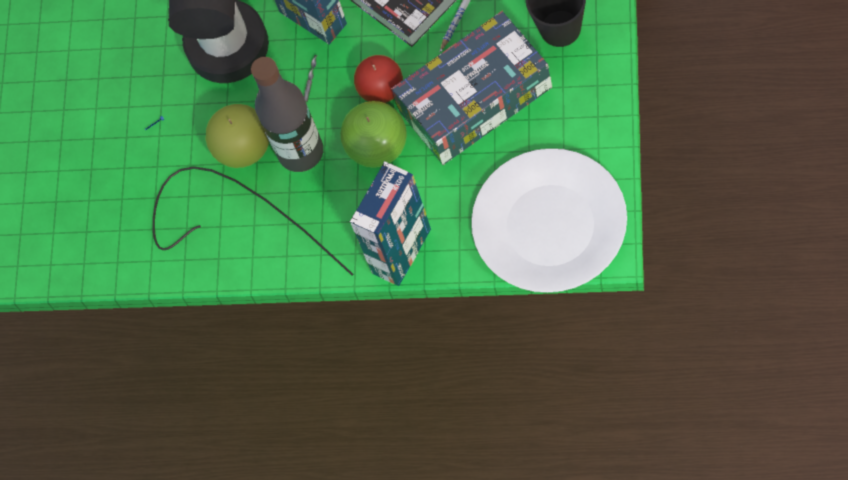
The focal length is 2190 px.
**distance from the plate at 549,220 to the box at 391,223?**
0.2m

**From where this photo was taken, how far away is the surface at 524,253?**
2.7m

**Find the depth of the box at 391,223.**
2.5m

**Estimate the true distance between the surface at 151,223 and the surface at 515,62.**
0.5m

